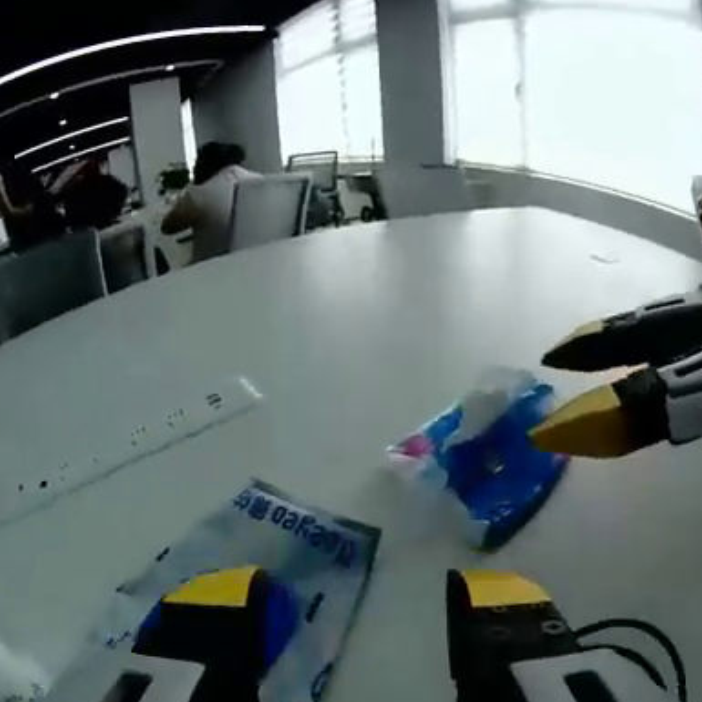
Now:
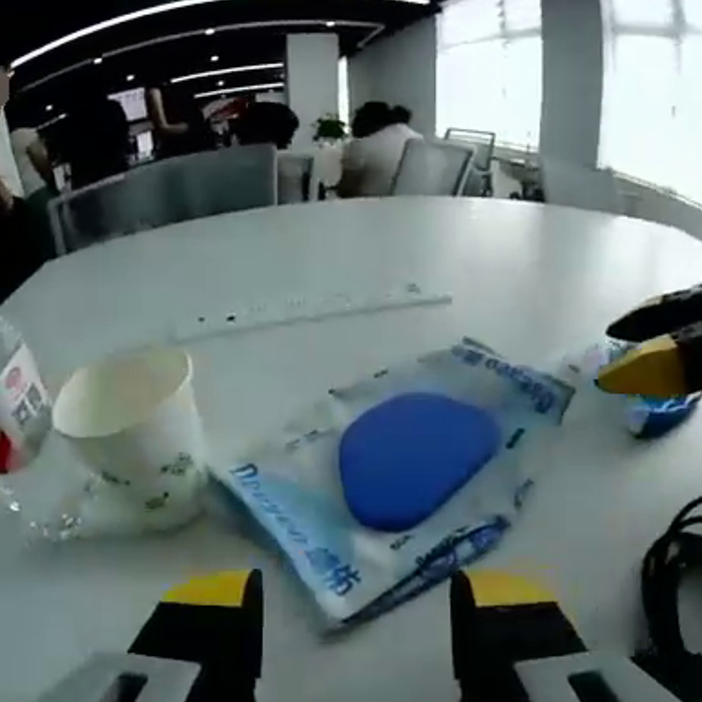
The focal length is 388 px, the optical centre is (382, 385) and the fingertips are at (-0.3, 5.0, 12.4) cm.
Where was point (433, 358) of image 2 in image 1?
[218, 518]
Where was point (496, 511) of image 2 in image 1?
out of view
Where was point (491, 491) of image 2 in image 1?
[292, 677]
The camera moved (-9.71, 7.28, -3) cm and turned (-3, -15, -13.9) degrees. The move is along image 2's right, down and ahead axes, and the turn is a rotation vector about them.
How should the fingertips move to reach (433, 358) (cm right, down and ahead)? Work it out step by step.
Match in image 1: (218, 518)
Lens distortion: too large to triangulate
Depth ≈ 27.6 cm
Right of the camera = (x - centre x) · depth / focal length = (433 - 382) · 27.6 / 388 = 3.6 cm
Down from the camera = (y - centre y) · depth / focal length = (358 - 385) · 27.6 / 388 = -1.9 cm
From the fingertips = (right, down, depth) - fingertips = (3.6, -1.9, 27.6) - (-0.3, 5.0, 12.4) = (3.9, -6.9, 15.2) cm
Between the fingers? no
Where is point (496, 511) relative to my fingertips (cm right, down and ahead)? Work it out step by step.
Match in image 1: out of view, so can't triangulate
Depth ≈ 18.7 cm
Right of the camera ≈ 5.9 cm
Down from the camera ≈ 6.5 cm
From the fingertips = (right, down, depth) - fingertips = (5.9, 6.5, 18.7) - (-0.3, 5.0, 12.4) = (6.2, 1.5, 6.3) cm
Between the fingers? no
